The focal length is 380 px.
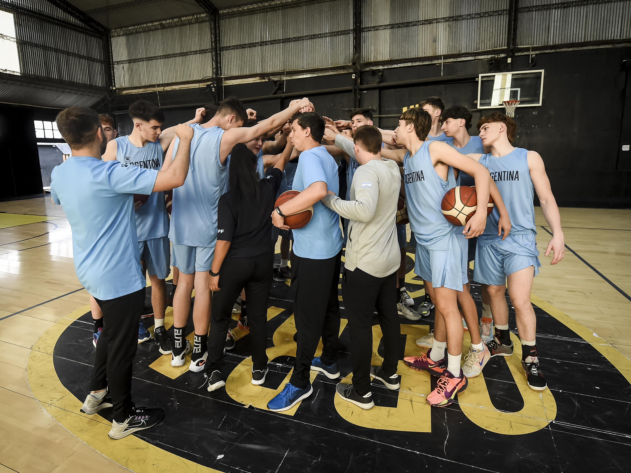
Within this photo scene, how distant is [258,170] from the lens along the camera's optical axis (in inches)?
119

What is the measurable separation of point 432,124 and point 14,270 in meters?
6.19

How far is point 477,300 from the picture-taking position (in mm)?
4334

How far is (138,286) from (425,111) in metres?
2.11

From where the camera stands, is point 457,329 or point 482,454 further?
point 457,329

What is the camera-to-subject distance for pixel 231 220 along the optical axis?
2.49 m

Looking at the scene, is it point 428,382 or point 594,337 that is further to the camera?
point 594,337

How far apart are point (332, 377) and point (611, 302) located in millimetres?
3457

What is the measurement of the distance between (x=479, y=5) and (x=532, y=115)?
3.62 meters

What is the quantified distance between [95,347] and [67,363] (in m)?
0.23

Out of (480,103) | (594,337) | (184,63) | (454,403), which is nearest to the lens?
(454,403)

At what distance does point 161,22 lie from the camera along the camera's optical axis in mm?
15179

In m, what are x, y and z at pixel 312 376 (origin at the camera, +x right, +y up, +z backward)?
(-0.02, -1.07, -2.90)

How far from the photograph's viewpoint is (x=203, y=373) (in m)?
2.95

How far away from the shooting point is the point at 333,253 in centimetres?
251

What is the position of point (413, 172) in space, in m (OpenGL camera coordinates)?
(0.68, 0.44, -2.62)

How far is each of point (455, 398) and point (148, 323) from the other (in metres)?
2.94

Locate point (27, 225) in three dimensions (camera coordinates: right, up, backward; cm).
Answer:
(-721, 27, -954)

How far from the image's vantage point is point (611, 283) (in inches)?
190

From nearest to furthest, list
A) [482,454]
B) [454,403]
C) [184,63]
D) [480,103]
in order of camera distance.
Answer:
[482,454] → [454,403] → [480,103] → [184,63]

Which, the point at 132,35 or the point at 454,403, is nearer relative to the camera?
the point at 454,403

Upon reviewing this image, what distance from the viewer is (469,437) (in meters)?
2.23

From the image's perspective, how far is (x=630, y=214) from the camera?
10.0 m
